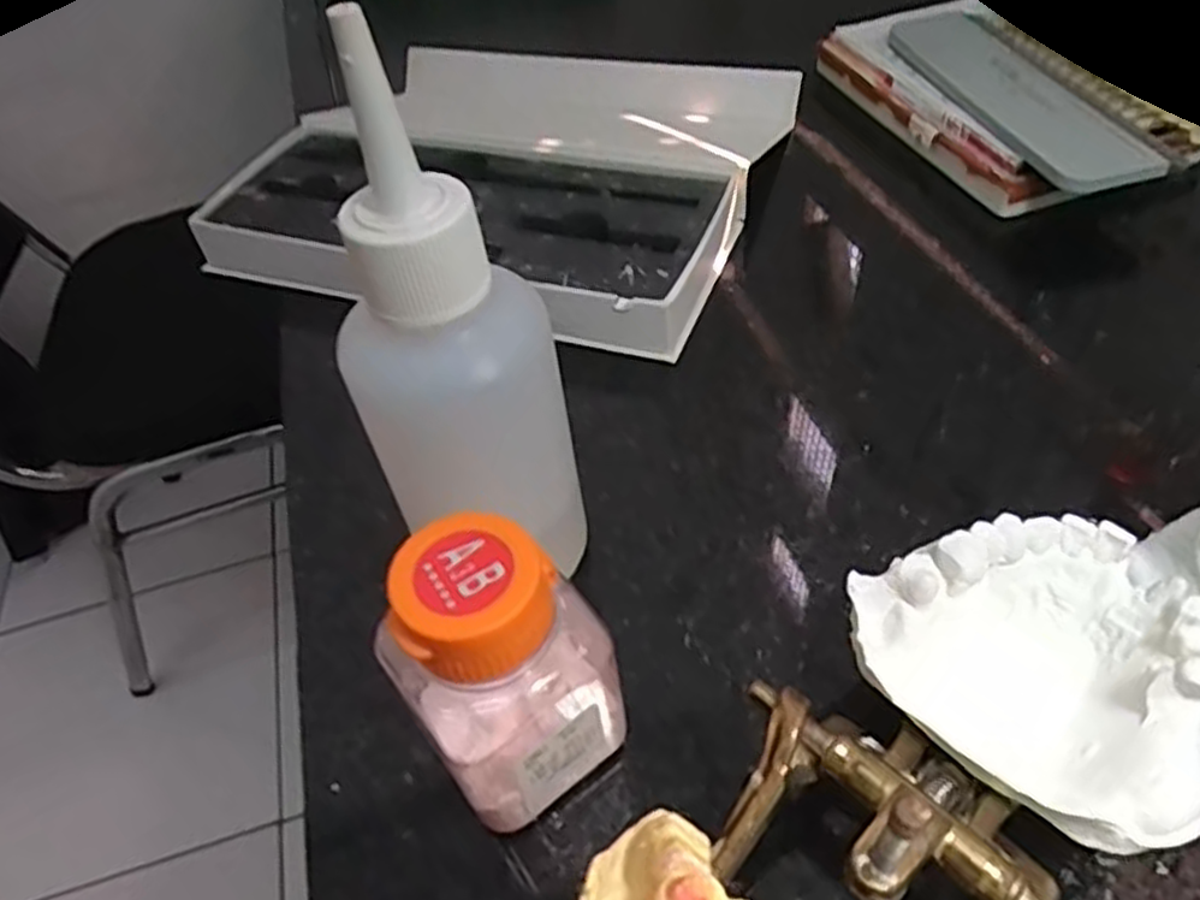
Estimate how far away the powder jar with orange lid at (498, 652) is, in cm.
17.9
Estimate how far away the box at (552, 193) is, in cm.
36.6
